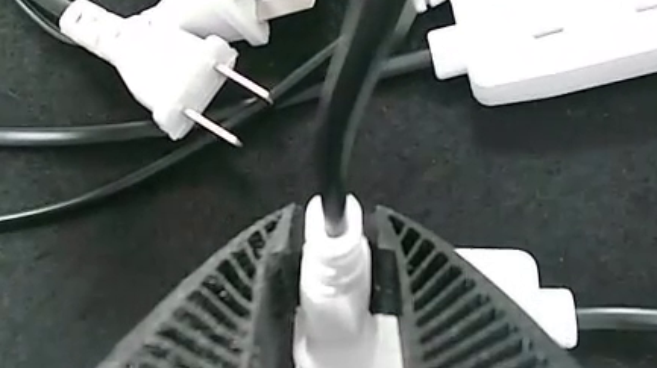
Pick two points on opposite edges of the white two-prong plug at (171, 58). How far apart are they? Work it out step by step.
Real size ≈ 1.9 cm
Opposite edges: (134, 96), (193, 36)
Apparent size = √((193 - 134)² + (96 - 36)²) = 84 px
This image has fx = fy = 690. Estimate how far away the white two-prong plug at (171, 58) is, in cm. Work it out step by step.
Depth = focal length × real size / apparent size = 690 × 1.9 / 84 = 15.6 cm
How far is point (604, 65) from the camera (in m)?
0.147
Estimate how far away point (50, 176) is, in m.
0.169
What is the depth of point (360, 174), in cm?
16.2
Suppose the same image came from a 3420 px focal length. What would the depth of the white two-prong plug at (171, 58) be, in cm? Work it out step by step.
Depth = focal length × real size / apparent size = 3420 × 1.9 / 84 = 77.4 cm
